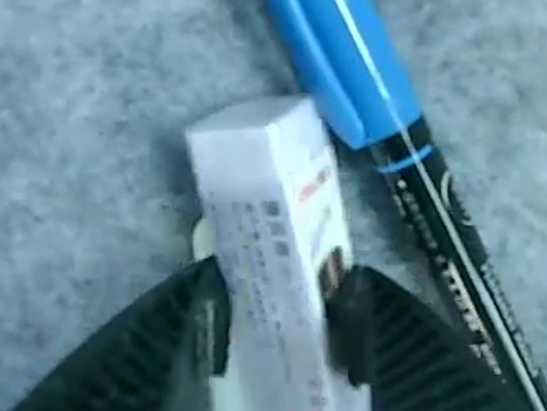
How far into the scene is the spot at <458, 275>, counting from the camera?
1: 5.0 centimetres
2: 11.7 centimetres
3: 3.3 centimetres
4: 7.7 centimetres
2
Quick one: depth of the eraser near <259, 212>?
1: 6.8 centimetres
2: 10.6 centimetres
2
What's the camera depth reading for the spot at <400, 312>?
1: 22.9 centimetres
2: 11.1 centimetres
2
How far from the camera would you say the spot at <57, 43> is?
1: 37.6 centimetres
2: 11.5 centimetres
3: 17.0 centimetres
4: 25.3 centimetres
2
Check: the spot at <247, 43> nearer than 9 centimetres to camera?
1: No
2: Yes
1
